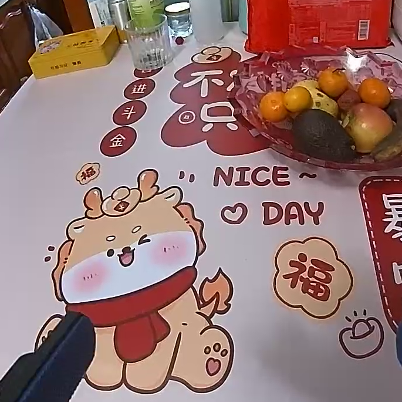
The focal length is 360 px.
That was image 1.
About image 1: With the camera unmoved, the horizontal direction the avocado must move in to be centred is left.
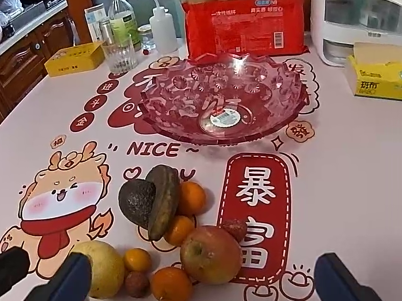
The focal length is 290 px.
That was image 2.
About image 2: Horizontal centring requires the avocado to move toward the right.
